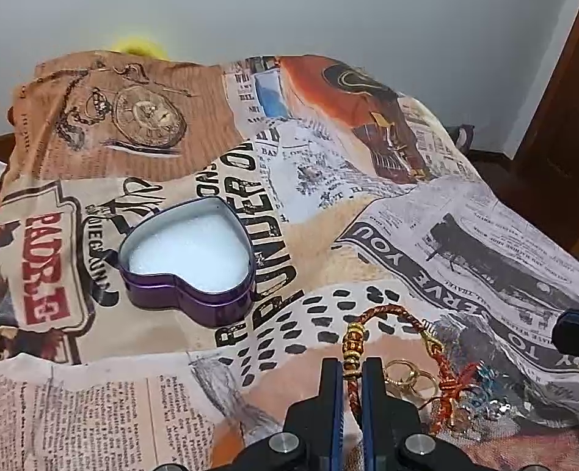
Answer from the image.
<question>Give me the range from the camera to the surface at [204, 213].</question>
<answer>About 30.1 centimetres.</answer>
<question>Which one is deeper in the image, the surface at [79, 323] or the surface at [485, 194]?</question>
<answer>That's the surface at [485, 194].</answer>
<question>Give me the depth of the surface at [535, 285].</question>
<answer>28.4 centimetres from the camera.</answer>
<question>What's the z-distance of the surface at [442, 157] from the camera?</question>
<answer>Maybe 58.1 centimetres.</answer>
